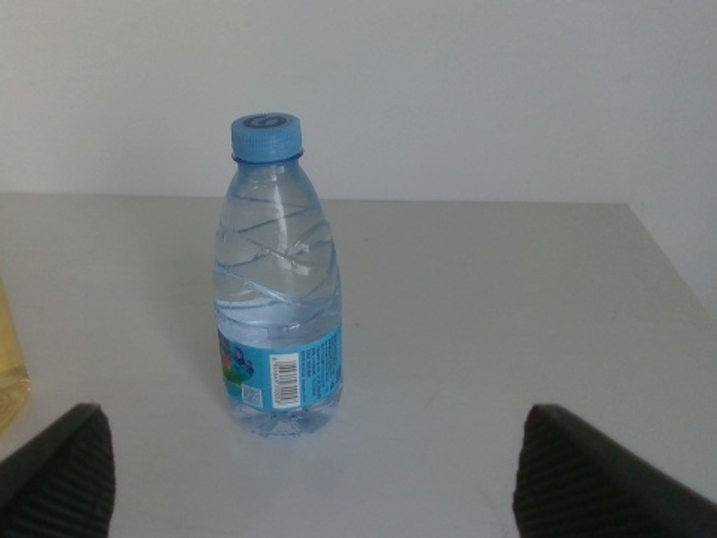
Is the gap between the fingertips and the bottle located at x=277, y=286 smaller than 0.09 meters?
No
